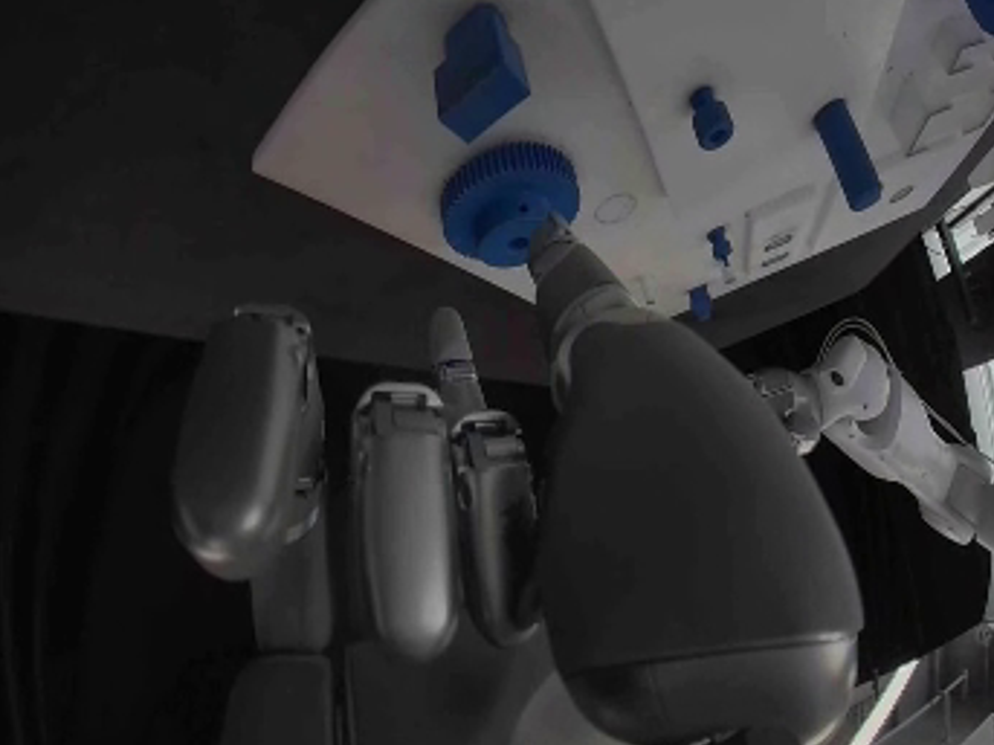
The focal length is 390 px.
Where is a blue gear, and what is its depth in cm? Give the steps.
Position in the image: (494, 207)
Edges: (453, 248), (560, 154)
Size in pixels = sqrt((560 - 453)^2 + (248 - 154)^2) = 142 px
Actual size ≈ 5.5 cm
Distance = focal length * actual size / size in pixels = 390 * 5.5 / 142 = 15.1 cm
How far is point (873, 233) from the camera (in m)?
0.33
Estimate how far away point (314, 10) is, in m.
0.08
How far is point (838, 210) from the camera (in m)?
0.24
